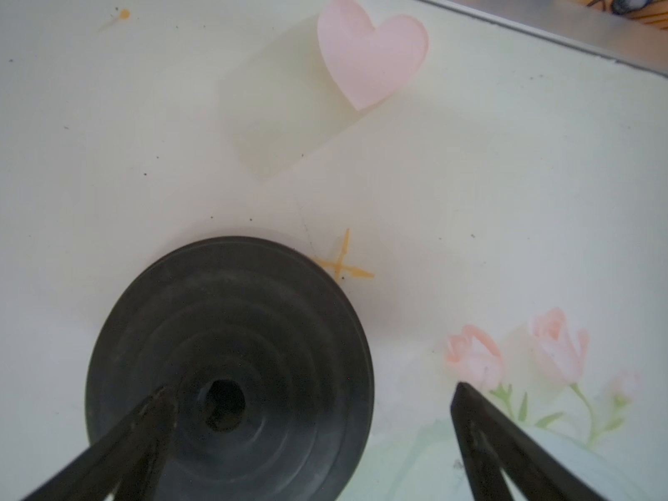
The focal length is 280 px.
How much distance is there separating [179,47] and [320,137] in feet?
0.262

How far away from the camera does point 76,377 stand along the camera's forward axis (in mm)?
121

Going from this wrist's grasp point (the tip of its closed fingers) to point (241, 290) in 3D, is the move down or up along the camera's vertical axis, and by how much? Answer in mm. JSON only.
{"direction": "up", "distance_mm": 33}

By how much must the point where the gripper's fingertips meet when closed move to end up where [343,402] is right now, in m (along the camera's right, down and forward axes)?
(0.009, 0.010, 0.020)

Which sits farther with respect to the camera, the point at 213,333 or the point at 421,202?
the point at 421,202

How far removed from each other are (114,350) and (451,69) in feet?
0.638

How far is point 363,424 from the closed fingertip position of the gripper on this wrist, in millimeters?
34

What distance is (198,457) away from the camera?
4.39 inches

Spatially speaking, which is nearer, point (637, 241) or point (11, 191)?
point (11, 191)

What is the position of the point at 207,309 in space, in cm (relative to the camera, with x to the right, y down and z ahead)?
(-5.3, 2.3, 11.3)

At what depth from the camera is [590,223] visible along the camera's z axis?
0.141 m

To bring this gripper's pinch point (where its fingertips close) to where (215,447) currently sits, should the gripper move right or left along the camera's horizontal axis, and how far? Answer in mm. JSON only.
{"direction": "left", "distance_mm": 42}

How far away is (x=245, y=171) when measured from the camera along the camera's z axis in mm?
129

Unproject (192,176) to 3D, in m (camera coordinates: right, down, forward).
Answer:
(-0.067, -0.033, 0.128)

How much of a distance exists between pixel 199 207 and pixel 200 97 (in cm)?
5.0

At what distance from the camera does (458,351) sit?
0.134 metres

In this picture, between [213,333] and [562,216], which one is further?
[562,216]

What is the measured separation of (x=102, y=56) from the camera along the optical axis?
12.7cm

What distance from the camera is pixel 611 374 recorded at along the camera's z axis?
13.9 centimetres

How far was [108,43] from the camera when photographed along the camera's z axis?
128mm

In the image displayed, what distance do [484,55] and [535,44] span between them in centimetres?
2.9

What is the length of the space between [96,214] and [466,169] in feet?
0.577

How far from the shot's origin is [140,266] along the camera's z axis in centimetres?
12.5

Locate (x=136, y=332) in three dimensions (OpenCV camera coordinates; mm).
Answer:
(-82, 32, 113)

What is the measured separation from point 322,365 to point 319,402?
0.014m
